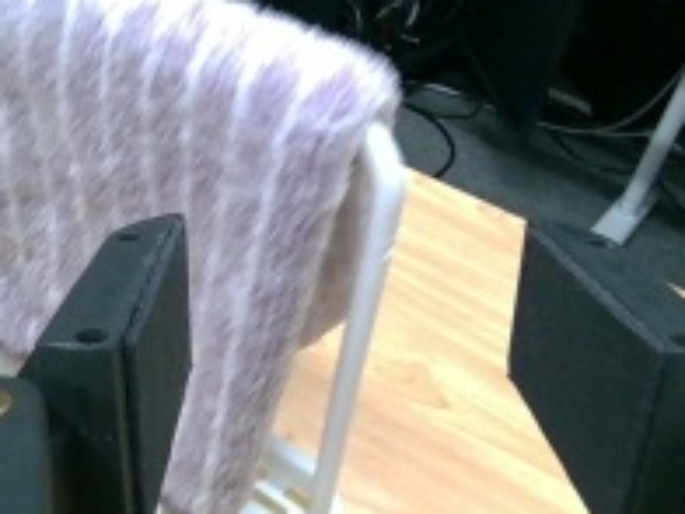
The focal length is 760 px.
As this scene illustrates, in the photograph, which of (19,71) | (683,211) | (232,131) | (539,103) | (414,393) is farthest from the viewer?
(683,211)

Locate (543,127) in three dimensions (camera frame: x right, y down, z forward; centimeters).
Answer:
(51.4, -33.3, 199.1)

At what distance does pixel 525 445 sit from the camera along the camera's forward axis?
0.349m

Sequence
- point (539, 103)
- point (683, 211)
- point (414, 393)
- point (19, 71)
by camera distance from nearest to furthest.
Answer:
point (19, 71) < point (414, 393) < point (539, 103) < point (683, 211)

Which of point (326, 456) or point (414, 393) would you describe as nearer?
point (326, 456)

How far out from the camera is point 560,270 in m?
0.093

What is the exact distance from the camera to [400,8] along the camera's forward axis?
185.5 centimetres

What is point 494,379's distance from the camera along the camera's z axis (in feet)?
1.240

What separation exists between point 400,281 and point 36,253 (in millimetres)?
240

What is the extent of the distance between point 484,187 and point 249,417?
61.76 inches

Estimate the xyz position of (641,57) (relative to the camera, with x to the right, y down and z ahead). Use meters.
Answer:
(0.727, -0.487, 1.899)

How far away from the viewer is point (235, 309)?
183 millimetres

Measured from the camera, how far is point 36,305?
0.230 meters

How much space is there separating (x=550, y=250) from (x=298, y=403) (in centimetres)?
26.6

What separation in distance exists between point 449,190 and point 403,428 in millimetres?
205

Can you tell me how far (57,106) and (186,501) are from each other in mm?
115

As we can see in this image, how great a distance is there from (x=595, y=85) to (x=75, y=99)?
6.537 ft

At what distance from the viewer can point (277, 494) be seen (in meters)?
0.294

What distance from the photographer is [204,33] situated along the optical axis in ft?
0.550

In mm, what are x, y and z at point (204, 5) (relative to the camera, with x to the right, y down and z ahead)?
(-32, -58, 173)

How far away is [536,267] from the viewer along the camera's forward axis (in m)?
0.100

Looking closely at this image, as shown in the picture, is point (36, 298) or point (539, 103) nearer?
point (36, 298)
